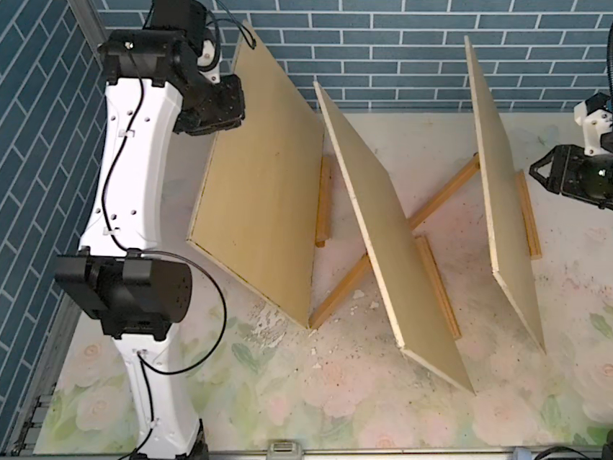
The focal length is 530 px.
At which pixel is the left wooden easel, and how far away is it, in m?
(323, 225), 0.967 m
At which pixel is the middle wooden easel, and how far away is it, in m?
(326, 228), 0.963 m
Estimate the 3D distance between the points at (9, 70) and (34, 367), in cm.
50.0
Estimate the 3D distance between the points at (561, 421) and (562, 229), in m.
0.35
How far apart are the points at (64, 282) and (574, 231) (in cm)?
87.2
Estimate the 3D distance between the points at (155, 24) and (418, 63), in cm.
65.4
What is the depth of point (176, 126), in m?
0.72
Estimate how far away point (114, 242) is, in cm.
49.7
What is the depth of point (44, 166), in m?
0.92
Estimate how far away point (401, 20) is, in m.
1.07
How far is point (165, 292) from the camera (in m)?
0.52
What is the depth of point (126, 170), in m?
0.52
